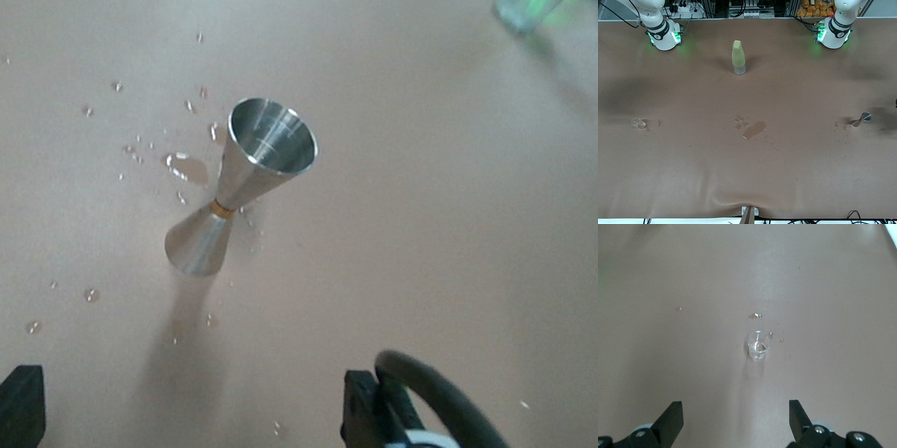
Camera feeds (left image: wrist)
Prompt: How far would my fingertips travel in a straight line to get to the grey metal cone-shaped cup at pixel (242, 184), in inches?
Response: 4.6

